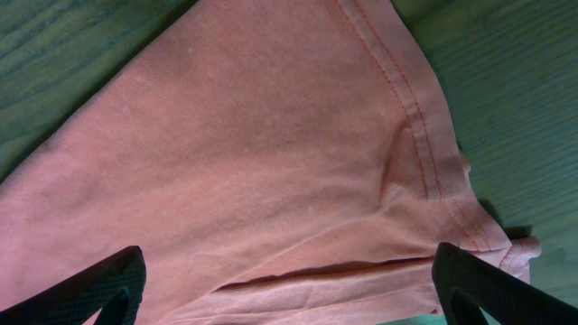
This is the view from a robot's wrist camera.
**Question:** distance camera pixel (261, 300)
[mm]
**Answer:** 230

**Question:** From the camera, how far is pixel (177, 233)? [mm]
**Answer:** 190

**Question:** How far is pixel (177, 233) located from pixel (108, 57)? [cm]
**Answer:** 11.1

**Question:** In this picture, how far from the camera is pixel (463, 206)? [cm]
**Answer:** 18.5

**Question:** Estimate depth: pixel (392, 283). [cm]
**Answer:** 22.3

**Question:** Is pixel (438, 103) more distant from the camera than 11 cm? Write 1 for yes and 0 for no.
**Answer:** 1

